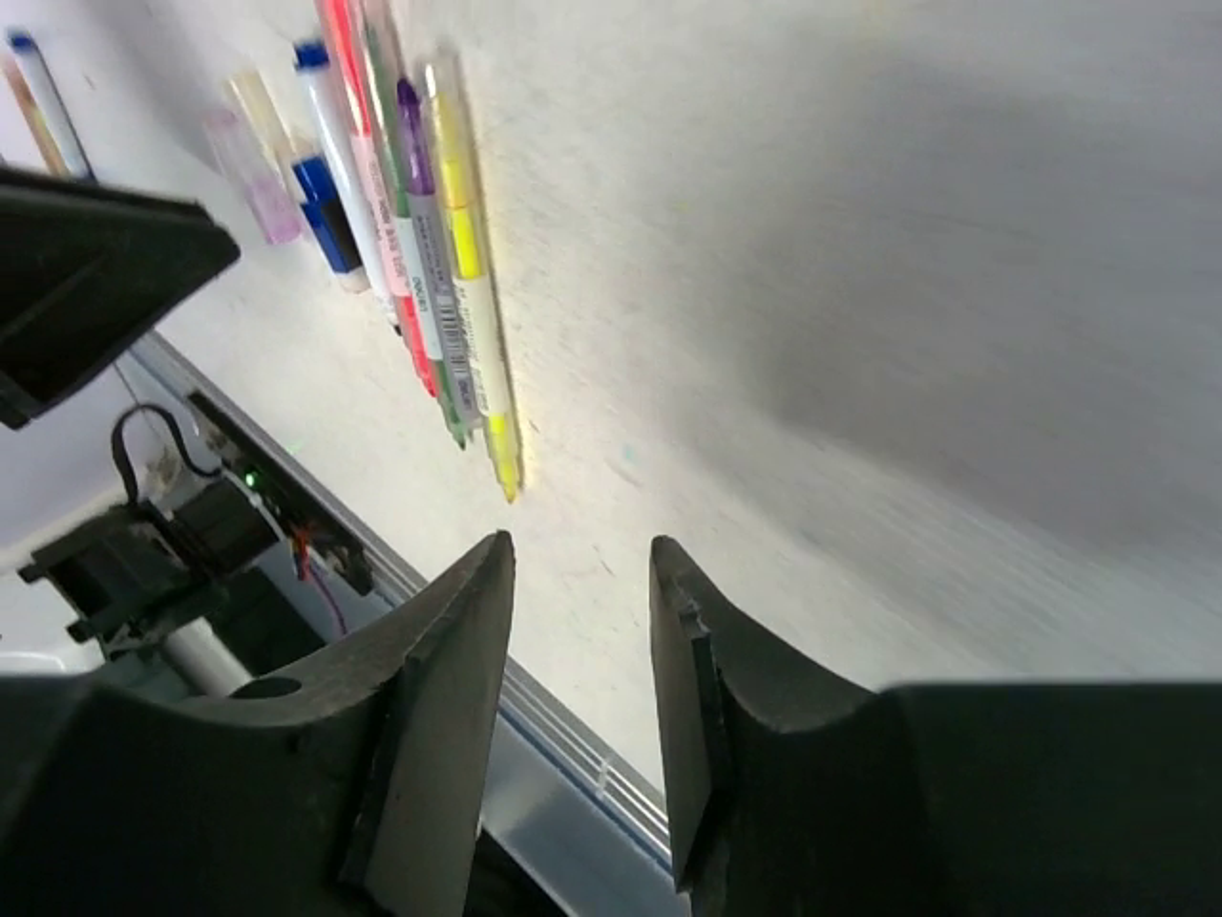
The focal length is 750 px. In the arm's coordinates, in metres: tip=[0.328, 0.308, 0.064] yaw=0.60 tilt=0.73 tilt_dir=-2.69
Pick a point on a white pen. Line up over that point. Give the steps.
White pen: pixel (52, 119)
Where the gripper would land: (722, 431)
Offset right in the picture ~ -0.392 m
Offset up in the picture ~ -0.020 m (as if seen from straight overhead; perspective puts the point's pixel above the landing spot)
Picture right, in the arm's axes = (cos(yaw), sin(yaw)) = (cos(0.60), sin(0.60)) = (0.825, 0.565)
Picture up, in the arm's axes = (-sin(yaw), cos(yaw)) = (-0.565, 0.825)
Move = offset right * picture right + offset up * picture up = -0.392 * (0.825, 0.565) + (-0.020) * (-0.565, 0.825) = (-0.312, -0.238) m
New position = tip + move = (0.328, 0.308) + (-0.312, -0.238) = (0.016, 0.070) m
Distance to move = sqrt((-0.312)**2 + (-0.238)**2) = 0.392 m
Lined up before the move (within 0.02 m)? 0.392 >= 0.02, so no
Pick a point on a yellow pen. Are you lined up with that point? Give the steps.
Yellow pen: pixel (443, 106)
Where the gripper would land: (722, 431)
Offset right in the picture ~ -0.077 m
Offset up in the picture ~ 0.058 m
Picture right, in the arm's axes = (cos(yaw), sin(yaw)) = (cos(0.60), sin(0.60)) = (0.825, 0.565)
Picture up, in the arm's axes = (-sin(yaw), cos(yaw)) = (-0.565, 0.825)
Move = offset right * picture right + offset up * picture up = -0.077 * (0.825, 0.565) + 0.058 * (-0.565, 0.825) = (-0.096, 0.004) m
New position = tip + move = (0.328, 0.308) + (-0.096, 0.004) = (0.232, 0.312) m
Distance to move = sqrt((-0.096)**2 + 0.004**2) = 0.096 m
Lined up (within 0.02 m)? 0.096 >= 0.02, so no
